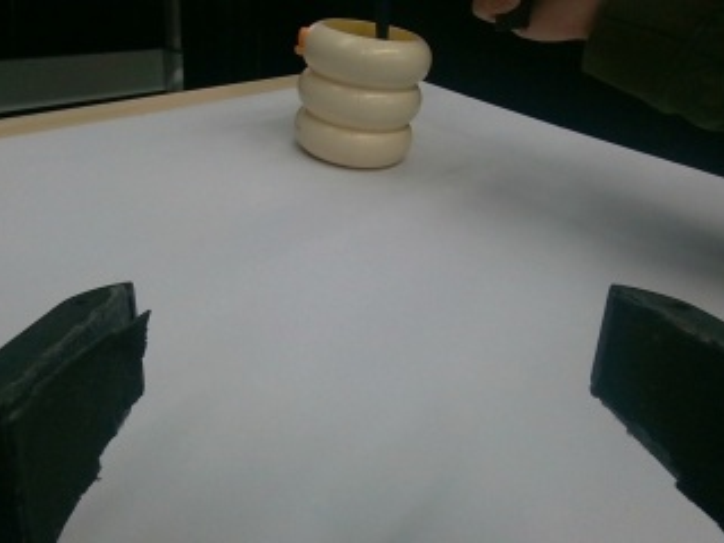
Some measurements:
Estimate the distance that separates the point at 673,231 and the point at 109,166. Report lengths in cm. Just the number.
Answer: 44.1
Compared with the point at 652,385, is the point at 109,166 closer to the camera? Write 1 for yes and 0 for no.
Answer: 0
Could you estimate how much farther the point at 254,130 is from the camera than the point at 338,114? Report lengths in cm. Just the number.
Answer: 6.3
